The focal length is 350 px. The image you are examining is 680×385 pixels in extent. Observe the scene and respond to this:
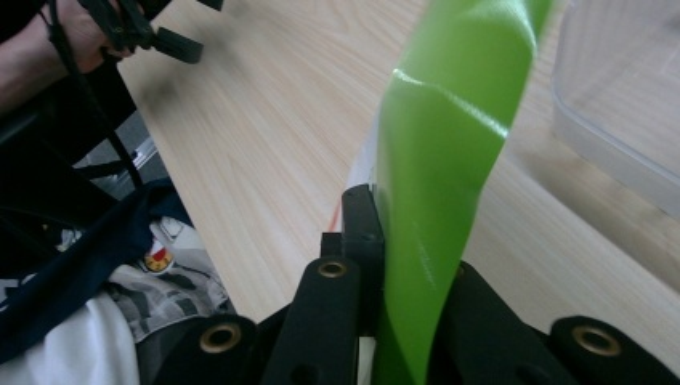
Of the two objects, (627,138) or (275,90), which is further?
(275,90)

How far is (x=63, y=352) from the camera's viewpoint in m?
0.301

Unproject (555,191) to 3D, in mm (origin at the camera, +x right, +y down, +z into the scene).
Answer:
(139, 0, 223)

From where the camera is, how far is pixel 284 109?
0.341 m

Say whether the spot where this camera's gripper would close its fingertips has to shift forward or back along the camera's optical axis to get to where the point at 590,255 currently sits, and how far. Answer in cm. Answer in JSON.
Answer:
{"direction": "forward", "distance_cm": 9.2}

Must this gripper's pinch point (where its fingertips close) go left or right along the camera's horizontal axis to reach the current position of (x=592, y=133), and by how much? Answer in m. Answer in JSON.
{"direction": "right", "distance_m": 0.123}

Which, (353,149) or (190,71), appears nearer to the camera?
(353,149)

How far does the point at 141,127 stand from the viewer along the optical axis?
1.479 meters

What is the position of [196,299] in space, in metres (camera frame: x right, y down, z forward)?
(-0.139, 0.104, 0.339)

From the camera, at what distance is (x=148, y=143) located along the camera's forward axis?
1.421 metres

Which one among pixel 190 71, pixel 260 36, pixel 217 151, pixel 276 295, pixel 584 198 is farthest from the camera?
pixel 190 71

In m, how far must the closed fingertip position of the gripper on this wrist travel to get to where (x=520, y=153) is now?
0.175

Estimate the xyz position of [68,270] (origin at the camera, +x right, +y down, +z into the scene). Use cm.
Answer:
(-28.2, 8.1, 36.0)

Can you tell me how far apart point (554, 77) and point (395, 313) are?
0.187 meters

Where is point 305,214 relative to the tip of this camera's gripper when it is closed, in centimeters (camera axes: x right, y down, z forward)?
(-3.7, 1.2, 17.9)

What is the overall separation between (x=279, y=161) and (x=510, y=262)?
0.206 metres

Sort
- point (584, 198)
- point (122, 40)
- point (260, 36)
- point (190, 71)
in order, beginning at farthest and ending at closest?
1. point (190, 71)
2. point (260, 36)
3. point (122, 40)
4. point (584, 198)

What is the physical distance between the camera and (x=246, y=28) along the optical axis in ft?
1.344

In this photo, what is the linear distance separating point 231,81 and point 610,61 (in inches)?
13.43

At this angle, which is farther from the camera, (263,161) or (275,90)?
(275,90)

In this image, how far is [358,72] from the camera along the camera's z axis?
0.319m

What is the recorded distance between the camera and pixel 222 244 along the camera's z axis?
316 mm

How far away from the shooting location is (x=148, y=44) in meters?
0.310

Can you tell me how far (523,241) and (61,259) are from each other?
0.432 m

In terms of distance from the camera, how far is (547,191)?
22.5 cm

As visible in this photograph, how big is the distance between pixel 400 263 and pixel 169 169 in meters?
0.368

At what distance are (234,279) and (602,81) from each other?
312 millimetres
